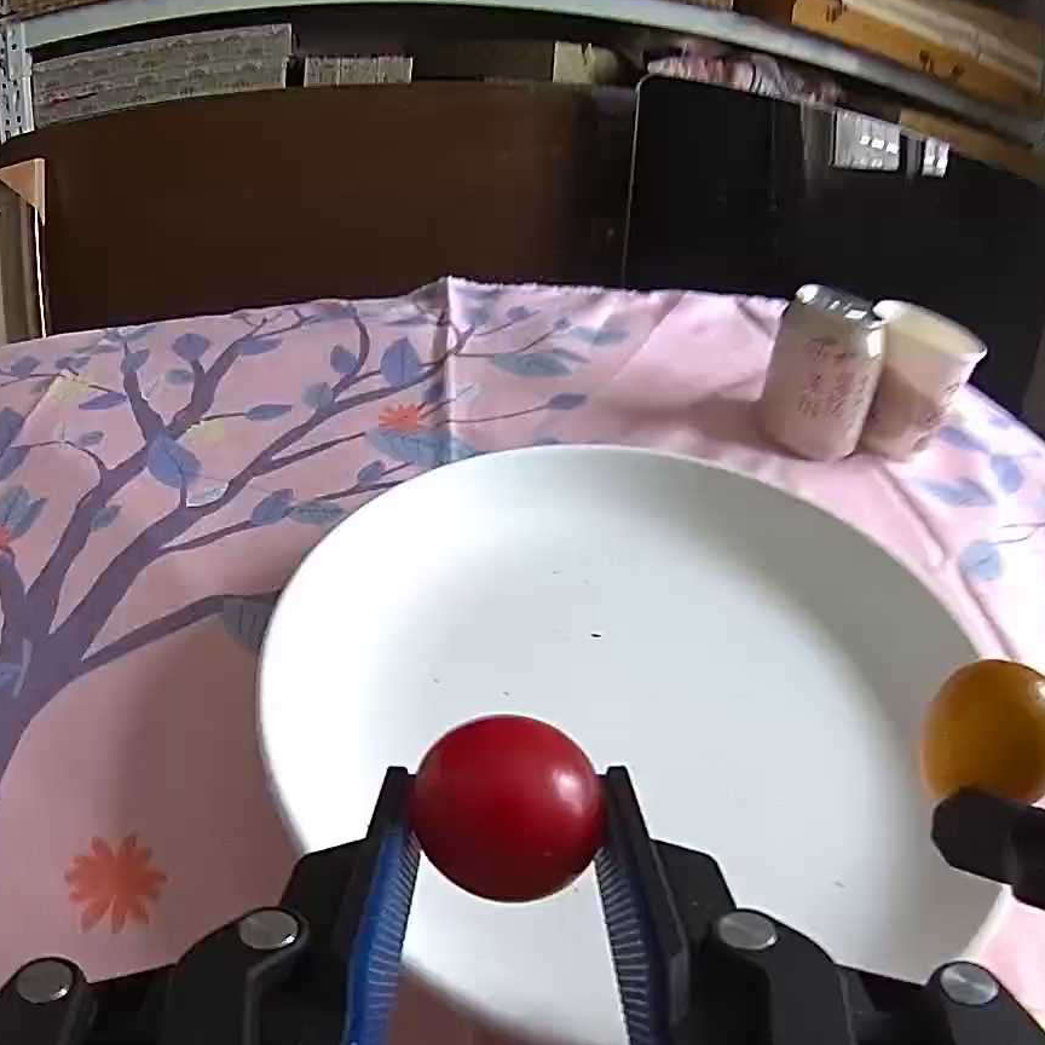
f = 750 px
In the picture, is the red tomato at (503, 791) further left or further right than the white plate at (726, 644)?
left
Someone wants to drag the white paper cup at (934, 354) to the white plate at (726, 644). Do they drag it right or left in the picture?
left
Getting the red tomato at (503, 791) to the round yellow tomato at (994, 720) means moving it which way on screen, right or left?
right
